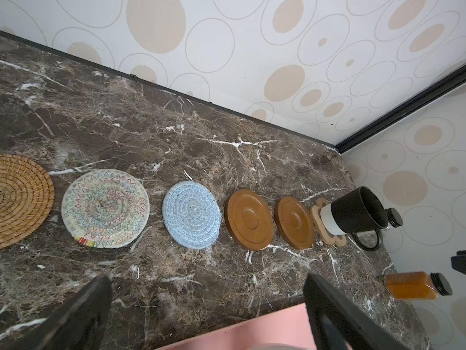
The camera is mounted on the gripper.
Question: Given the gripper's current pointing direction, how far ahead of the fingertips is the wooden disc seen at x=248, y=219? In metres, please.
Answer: The along-axis distance from the fingertips to the wooden disc seen at x=248, y=219 works out to 0.235 m.

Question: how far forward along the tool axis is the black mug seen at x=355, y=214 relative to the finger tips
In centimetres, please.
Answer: Counting only the direction the gripper points, the black mug seen at x=355, y=214 is ahead of the jaw tips by 26.9 cm.

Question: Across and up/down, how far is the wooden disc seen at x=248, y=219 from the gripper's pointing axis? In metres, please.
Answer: In the gripper's own frame, pointing the fingers straight at the wooden disc seen at x=248, y=219 calls for a shift of 0.080 m right and 0.148 m down.

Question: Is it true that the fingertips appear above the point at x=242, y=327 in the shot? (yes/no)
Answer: Yes.

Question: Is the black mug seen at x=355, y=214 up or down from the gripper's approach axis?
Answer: To aim directly at the black mug seen at x=355, y=214, the end effector must shift, in its own frame, down.

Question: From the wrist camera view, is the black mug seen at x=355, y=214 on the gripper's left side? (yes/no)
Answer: no

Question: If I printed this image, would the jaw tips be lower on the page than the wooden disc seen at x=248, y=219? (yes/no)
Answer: Yes.

